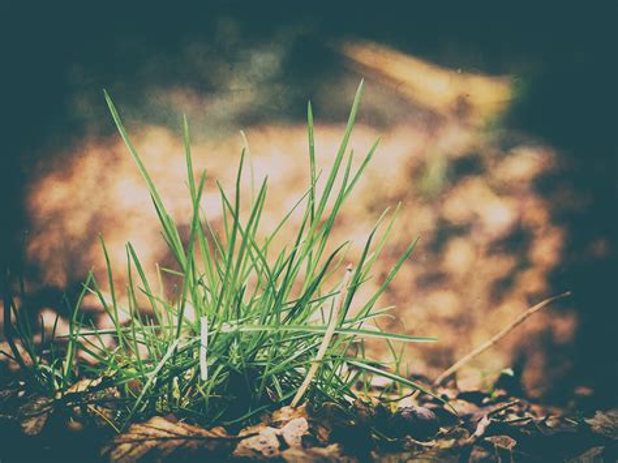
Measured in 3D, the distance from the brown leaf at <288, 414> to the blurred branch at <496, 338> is 13 centimeters.
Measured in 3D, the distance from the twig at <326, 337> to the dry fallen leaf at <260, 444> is 5 centimeters.
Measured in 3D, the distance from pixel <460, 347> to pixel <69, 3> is 35 centimeters.
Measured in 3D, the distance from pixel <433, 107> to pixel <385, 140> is 4 centimeters.
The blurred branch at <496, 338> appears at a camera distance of 38 centimeters.
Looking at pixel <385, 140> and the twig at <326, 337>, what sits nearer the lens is the twig at <326, 337>.
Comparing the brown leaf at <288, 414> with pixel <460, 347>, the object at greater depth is pixel <460, 347>.
